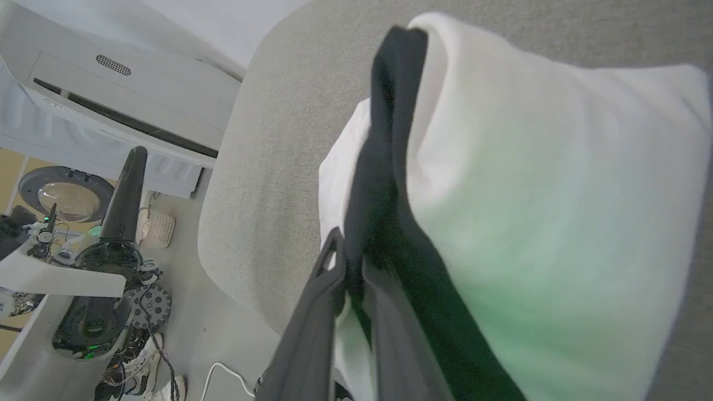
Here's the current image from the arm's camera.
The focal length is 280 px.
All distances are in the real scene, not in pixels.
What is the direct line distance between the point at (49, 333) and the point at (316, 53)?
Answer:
376 mm.
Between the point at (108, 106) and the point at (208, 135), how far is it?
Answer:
288 mm.
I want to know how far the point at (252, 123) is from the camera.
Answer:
428 mm.
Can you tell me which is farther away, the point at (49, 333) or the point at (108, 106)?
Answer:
The point at (108, 106).
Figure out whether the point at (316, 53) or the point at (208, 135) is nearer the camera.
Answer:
The point at (316, 53).
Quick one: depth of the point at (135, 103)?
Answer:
838 mm.
